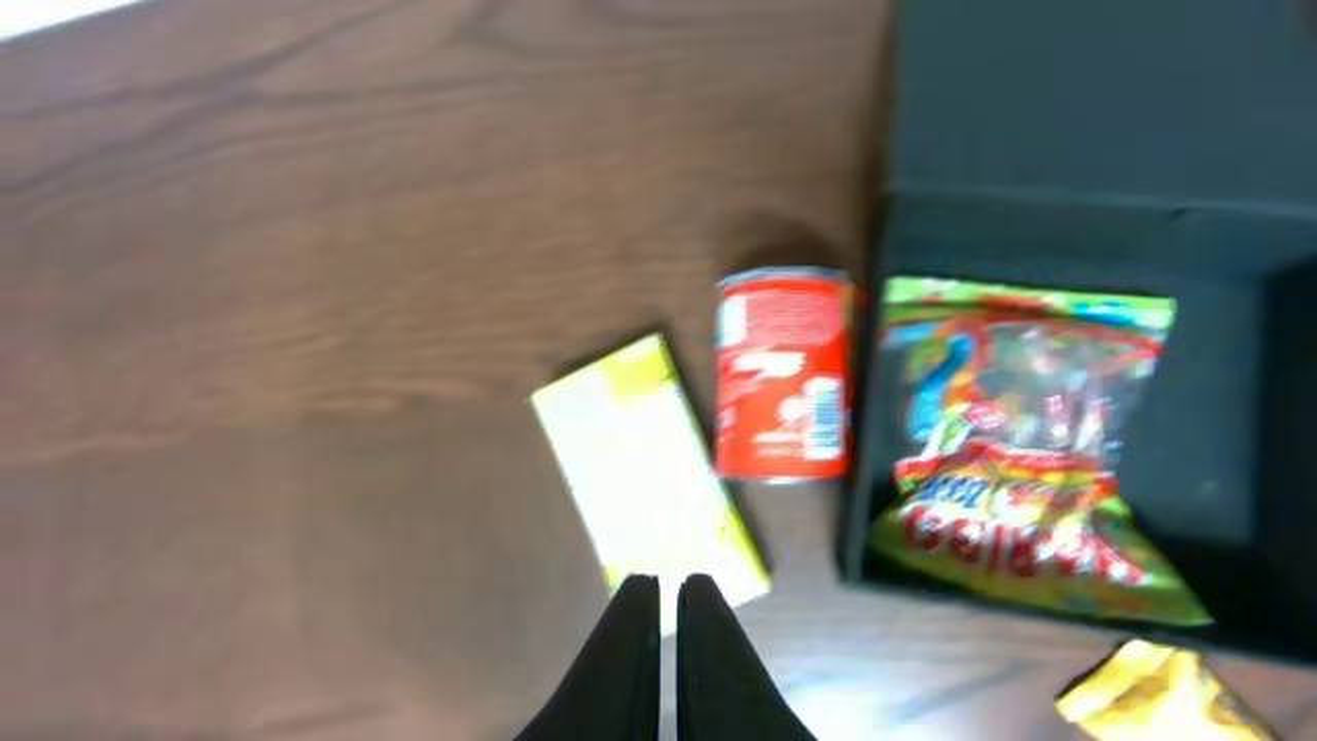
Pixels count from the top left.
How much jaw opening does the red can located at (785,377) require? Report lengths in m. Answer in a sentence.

Width-wise, the red can located at (785,377) comes in at 0.064 meters.

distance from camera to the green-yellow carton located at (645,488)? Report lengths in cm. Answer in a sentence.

From the viewpoint of this photo, the green-yellow carton located at (645,488) is 35.4 centimeters away.

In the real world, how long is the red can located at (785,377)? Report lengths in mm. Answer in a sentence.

In the real world, the longest dimension of the red can located at (785,377) is about 101 millimeters.

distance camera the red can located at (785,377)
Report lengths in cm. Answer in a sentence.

The estimated depth of the red can located at (785,377) from the camera is 31.2 centimeters.

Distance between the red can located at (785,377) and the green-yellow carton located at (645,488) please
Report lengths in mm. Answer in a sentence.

The straight-line distance between the red can located at (785,377) and the green-yellow carton located at (645,488) is 98 millimeters.

